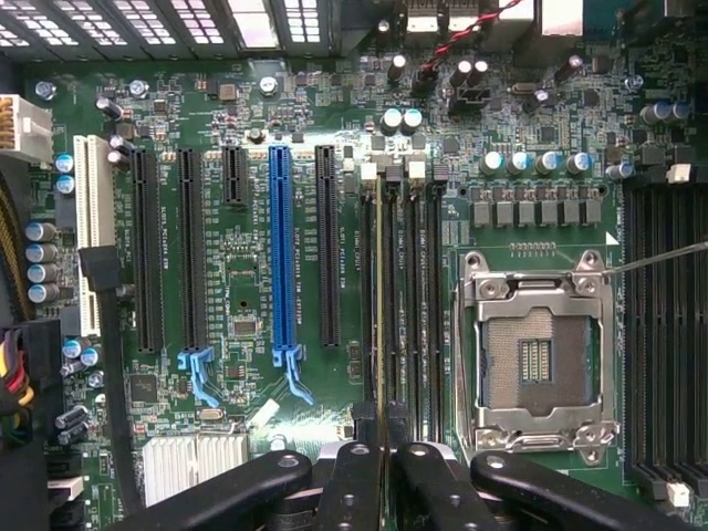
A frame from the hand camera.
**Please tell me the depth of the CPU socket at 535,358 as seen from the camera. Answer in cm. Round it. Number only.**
20

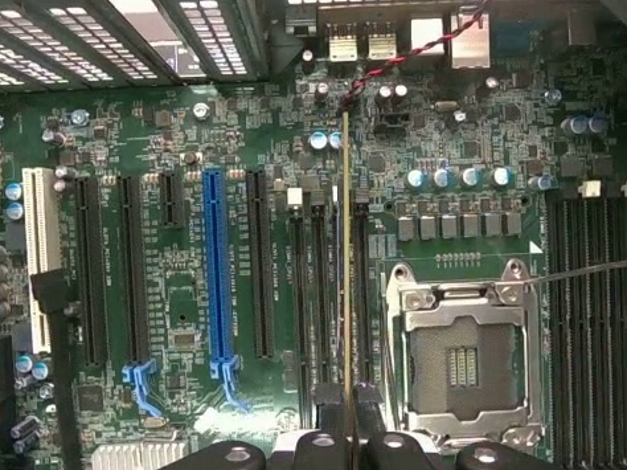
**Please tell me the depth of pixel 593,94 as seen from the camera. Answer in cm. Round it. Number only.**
25

